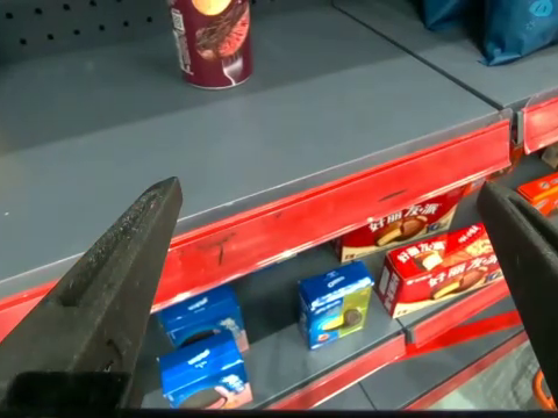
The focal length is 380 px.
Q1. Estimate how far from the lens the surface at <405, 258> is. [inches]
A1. 21.6 in

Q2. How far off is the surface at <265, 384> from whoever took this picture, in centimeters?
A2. 53.2 cm

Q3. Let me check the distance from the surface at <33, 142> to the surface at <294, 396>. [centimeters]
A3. 43.8 cm

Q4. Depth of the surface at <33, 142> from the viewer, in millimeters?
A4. 285 mm

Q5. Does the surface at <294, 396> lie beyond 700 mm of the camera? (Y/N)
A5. N

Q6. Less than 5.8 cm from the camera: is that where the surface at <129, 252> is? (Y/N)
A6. N

